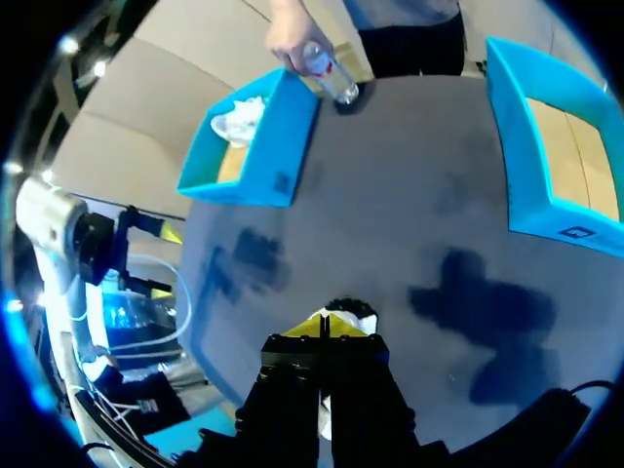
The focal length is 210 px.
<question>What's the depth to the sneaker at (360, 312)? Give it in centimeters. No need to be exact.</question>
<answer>About 30 centimetres.</answer>
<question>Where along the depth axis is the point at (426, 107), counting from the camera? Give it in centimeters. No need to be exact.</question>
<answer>About 30 centimetres.</answer>
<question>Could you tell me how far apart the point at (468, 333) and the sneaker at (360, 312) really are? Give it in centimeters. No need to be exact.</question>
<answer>About 18 centimetres.</answer>
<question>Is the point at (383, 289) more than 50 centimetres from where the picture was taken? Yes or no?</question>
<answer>No.</answer>
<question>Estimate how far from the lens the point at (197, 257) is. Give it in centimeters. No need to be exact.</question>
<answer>About 62 centimetres.</answer>
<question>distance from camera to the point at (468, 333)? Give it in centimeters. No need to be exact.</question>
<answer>About 23 centimetres.</answer>
